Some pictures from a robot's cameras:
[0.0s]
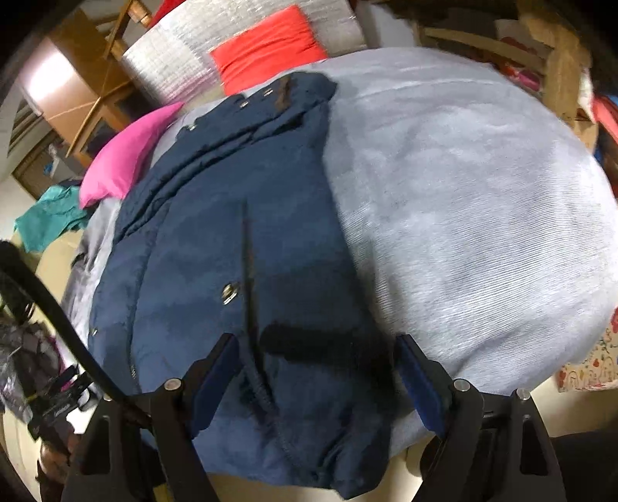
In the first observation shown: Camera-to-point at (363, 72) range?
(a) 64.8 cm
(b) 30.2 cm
(b) 30.2 cm
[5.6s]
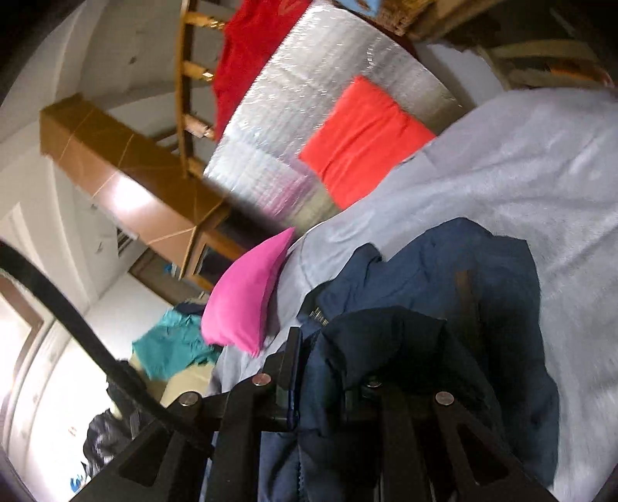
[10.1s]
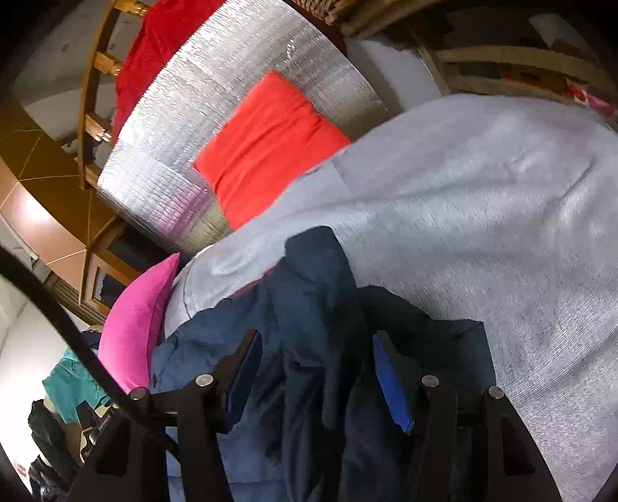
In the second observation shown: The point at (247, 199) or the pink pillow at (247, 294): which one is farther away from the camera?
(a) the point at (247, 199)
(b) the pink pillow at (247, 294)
(a) the point at (247, 199)
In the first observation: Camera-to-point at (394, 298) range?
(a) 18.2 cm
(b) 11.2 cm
(b) 11.2 cm
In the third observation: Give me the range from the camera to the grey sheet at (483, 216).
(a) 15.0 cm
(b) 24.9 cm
(a) 15.0 cm
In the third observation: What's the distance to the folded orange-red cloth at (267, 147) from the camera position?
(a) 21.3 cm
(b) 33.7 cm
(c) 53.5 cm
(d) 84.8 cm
(c) 53.5 cm
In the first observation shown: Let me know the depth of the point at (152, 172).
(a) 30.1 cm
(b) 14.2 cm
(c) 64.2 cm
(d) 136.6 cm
(a) 30.1 cm
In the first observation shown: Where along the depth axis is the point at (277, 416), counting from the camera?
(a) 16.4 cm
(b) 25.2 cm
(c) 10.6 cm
(c) 10.6 cm
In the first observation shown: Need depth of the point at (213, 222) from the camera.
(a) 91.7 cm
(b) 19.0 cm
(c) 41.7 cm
(b) 19.0 cm
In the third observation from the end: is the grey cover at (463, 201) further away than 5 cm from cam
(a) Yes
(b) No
(a) Yes
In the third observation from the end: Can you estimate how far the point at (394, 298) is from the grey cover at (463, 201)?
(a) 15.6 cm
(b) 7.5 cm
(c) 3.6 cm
(b) 7.5 cm
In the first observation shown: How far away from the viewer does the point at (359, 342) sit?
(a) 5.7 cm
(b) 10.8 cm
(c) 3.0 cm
(b) 10.8 cm
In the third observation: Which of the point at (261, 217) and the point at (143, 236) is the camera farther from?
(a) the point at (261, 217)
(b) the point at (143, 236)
(b) the point at (143, 236)
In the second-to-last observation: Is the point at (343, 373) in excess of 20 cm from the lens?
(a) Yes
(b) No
(b) No
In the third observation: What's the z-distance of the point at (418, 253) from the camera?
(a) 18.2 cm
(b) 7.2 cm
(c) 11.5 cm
(a) 18.2 cm
